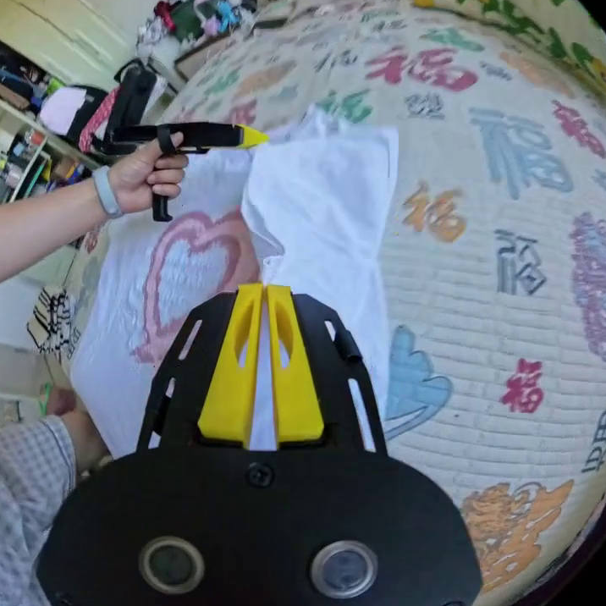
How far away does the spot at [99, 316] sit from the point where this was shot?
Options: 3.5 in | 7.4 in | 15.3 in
15.3 in

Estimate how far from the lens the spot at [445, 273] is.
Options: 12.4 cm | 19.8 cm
19.8 cm

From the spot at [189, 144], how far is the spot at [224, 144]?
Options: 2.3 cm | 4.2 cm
4.2 cm

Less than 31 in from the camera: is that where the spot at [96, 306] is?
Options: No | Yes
Yes

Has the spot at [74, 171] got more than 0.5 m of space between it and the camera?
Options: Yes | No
Yes

